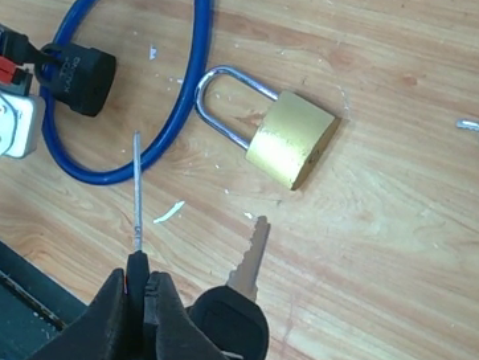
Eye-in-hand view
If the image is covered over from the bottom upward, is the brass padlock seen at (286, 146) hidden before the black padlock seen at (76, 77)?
Yes.

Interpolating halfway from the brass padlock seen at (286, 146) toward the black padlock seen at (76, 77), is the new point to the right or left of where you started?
Left.

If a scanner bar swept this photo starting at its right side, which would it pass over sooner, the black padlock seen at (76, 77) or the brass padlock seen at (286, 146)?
The brass padlock.

